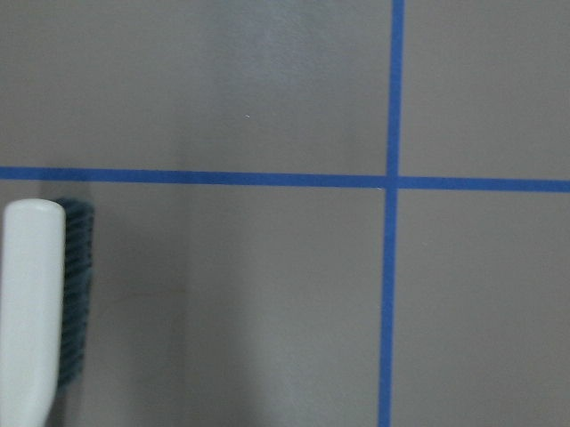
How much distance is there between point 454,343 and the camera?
327mm

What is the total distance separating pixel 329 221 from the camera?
325mm

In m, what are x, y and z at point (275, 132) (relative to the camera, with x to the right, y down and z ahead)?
(-0.008, -0.063, 0.324)

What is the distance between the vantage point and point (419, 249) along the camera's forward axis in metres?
0.327

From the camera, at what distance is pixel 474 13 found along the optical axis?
0.328m

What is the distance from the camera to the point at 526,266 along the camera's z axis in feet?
1.081

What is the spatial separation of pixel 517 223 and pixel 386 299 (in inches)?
4.78

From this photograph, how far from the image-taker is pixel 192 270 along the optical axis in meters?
0.322

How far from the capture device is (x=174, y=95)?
0.322 metres

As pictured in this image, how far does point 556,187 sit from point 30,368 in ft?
1.334

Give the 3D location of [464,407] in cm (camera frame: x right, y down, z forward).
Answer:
(14.2, 15.6, 32.7)

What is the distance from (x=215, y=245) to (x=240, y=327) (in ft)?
0.220

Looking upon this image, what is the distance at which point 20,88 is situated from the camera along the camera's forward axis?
1.044ft

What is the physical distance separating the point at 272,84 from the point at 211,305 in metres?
0.180

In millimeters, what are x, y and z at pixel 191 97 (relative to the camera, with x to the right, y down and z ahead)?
(-74, -90, 322)

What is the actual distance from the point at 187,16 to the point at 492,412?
1.300 feet

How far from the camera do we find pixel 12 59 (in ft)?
1.044

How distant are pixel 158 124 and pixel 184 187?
5.3cm
